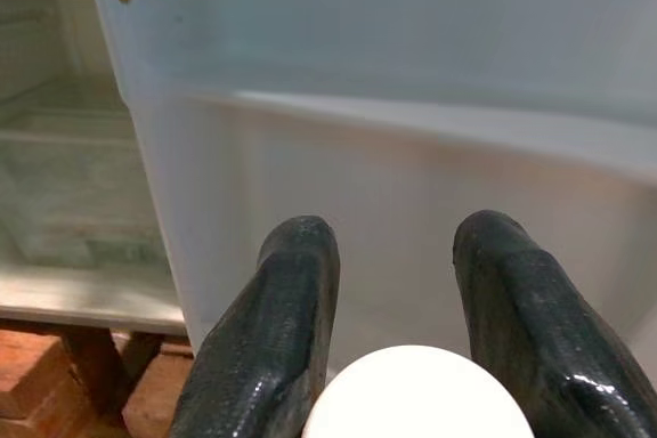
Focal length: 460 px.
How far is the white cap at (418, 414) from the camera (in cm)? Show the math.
True span ≈ 2.7 cm
Endpoints: (310, 414), (522, 414)
Span in pixels = 522 - 310 = 212 px
Distance = focal length × true span / span in pixels = 460 × 2.7 / 212 = 5.9 cm
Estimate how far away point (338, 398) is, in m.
0.059
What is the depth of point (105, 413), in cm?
76.1
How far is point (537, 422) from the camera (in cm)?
6.1
